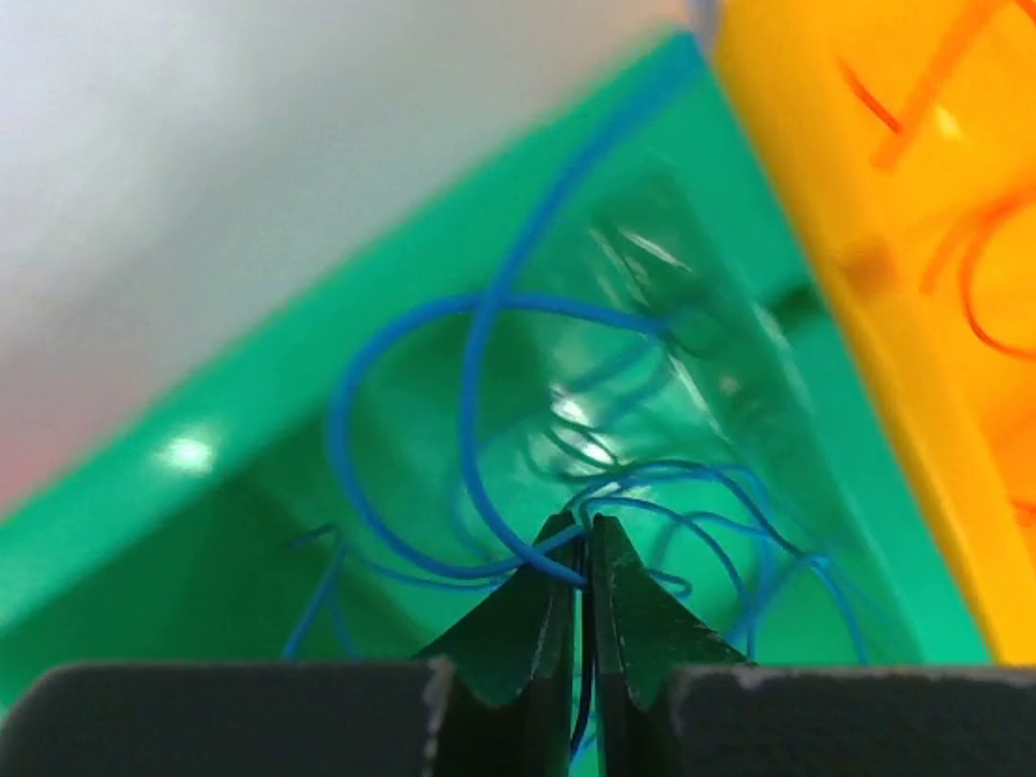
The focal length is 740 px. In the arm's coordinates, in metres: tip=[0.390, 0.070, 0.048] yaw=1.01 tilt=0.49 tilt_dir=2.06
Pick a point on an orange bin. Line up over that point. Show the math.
Orange bin: at (973, 147)
Spot straight below the gripper: (552, 460)
Offset right in the image ≈ 0.098 m
Offset up in the image ≈ 0.068 m
Image right, in the arm's axes = (cos(yaw), sin(yaw)) = (cos(1.01), sin(1.01)) = (0.532, 0.847)
Image up, in the arm's axes = (-sin(yaw), cos(yaw)) = (-0.847, 0.532)
Move = offset right * image right + offset up * image up = 0.098 * (0.532, 0.847) + 0.068 * (-0.847, 0.532) = (-0.005, 0.119) m
Goal = tip + move = (0.390, 0.070) + (-0.005, 0.119) = (0.385, 0.189) m
Length of the move = sqrt((-0.005)^2 + 0.119^2) = 0.119 m
Lined up before the move (within 0.02 m)? 0.119 >= 0.02, so no
